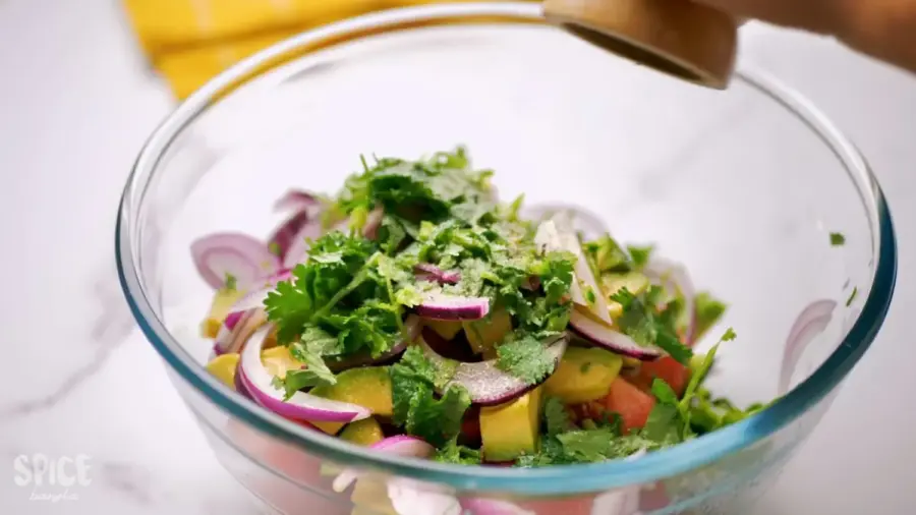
Query: Estimate the green avocado piece at pixel (358,393)'s real width, not how big it looks in the image. In cm, please. Return JSON.
Result: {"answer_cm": 1.6}
Query: Tell me if the diced avocado chunk at pixel (583,375) is wider than 0.8 cm. Return JSON.
Result: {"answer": true}
Query: The salad in bowl at pixel (460,323) — how long is it? In cm, please. Return JSON.
Result: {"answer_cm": 18.2}
Query: Give the depth of the tomato piece at pixel (663,373) relative to the camera. In cm, please. Return JSON.
Result: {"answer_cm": 43.8}
Query: For this image, determine the depth of the green avocado piece at pixel (358,393). In cm, please. Return JSON.
Result: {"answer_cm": 40.1}
